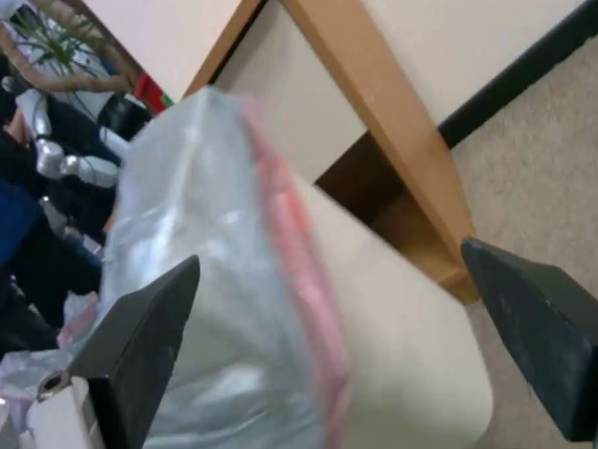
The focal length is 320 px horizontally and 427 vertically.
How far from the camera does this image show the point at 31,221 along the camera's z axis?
1.763 metres

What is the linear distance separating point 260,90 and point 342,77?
9.3 centimetres

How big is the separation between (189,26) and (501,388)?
0.729 metres

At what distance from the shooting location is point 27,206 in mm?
1761

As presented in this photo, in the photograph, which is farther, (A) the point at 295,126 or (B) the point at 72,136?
(B) the point at 72,136

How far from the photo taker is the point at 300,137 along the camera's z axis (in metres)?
0.392

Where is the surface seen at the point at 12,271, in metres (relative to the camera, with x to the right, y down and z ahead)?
(-1.506, 0.186, 1.734)

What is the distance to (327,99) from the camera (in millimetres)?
364

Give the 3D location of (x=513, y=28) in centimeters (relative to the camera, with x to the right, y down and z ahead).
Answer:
(41.0, -28.1, 60.4)

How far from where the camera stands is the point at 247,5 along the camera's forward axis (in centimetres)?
31.3

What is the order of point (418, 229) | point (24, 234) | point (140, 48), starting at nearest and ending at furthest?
point (418, 229)
point (140, 48)
point (24, 234)

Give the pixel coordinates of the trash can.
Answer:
[399,343]

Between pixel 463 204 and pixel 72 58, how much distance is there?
1.475 metres

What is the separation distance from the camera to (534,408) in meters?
0.373

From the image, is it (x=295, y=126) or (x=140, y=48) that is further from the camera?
(x=140, y=48)

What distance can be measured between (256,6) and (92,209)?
1.975 metres

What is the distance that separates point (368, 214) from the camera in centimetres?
69.2

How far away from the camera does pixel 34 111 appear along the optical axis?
1.650m
